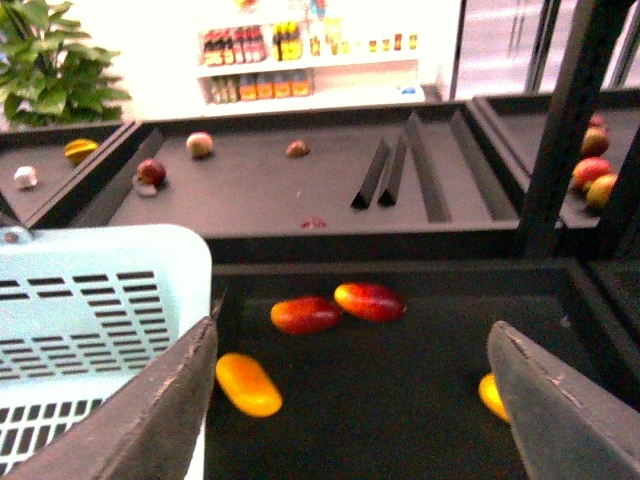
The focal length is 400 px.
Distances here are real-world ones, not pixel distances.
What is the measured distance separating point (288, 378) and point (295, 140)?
3.116 ft

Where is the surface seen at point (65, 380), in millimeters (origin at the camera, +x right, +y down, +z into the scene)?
(-250, 133, 387)

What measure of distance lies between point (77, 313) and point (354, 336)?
1.512 ft

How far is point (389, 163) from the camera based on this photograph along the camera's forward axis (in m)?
1.160

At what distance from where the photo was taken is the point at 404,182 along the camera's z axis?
1102 millimetres

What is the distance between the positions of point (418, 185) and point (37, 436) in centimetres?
95.3

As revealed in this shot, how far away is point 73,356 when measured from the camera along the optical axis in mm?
358

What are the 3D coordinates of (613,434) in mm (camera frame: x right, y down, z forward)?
(47, 30, 63)

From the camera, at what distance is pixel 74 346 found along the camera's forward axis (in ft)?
1.130

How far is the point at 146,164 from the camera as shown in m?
1.162

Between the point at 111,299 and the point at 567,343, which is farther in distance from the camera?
the point at 567,343

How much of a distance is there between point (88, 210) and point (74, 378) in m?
0.816

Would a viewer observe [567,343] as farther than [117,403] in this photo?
Yes

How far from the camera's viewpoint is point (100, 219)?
106.7 centimetres

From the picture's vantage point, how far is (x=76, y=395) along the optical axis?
1.272 ft

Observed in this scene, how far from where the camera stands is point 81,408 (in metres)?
0.385

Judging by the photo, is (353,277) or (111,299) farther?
(353,277)

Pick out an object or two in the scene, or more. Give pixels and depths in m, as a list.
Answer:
- yellow mango (247, 384): 0.582 m
